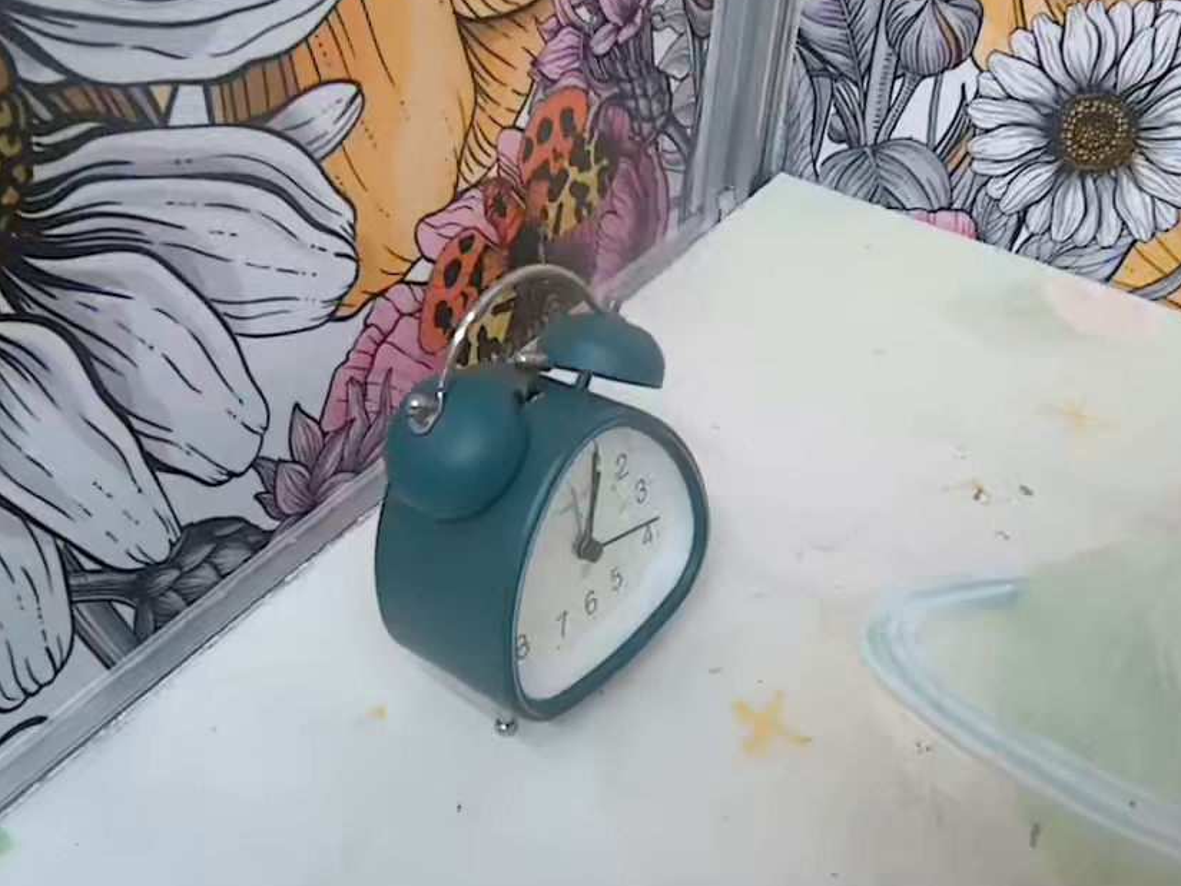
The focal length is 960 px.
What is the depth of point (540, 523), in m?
0.228
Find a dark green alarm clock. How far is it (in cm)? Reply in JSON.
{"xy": [541, 534], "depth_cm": 24.5}
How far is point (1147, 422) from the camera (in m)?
0.418
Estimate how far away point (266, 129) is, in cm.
28.0
